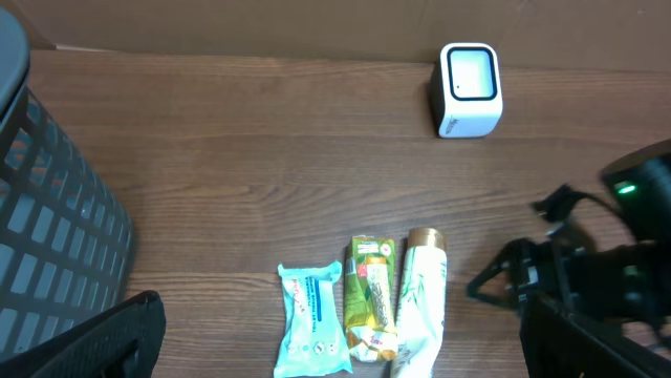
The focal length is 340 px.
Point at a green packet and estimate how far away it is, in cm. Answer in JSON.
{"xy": [371, 253], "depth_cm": 39.8}
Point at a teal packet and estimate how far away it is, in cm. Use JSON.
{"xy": [312, 356], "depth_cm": 36.6}
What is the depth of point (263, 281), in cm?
42.2
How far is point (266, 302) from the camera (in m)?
0.41
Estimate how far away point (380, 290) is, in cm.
37.9
